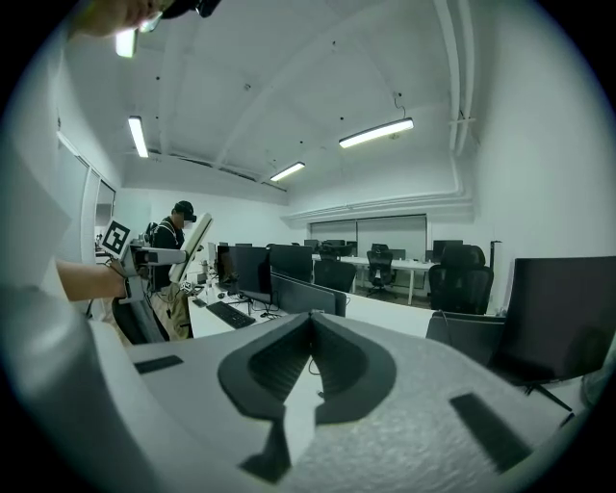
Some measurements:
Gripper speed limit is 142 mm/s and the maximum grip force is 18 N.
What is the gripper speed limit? The gripper speed limit is 142 mm/s.
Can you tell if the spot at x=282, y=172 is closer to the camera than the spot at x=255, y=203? yes
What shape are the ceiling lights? Long, thin bars
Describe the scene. This is a wide fisheye view of an office with white walls, desks, black monitors and black office chairs. A person in a dark cap stands on the left, and someone's arm reaches in near a black-and-white square marker. Dark gripper jaws are in the foreground.
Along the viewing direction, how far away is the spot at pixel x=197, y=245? 0.27 m
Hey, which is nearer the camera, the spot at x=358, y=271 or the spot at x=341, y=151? the spot at x=341, y=151
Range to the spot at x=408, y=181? 2.62 m
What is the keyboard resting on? The black keyboard is resting on a white desk.
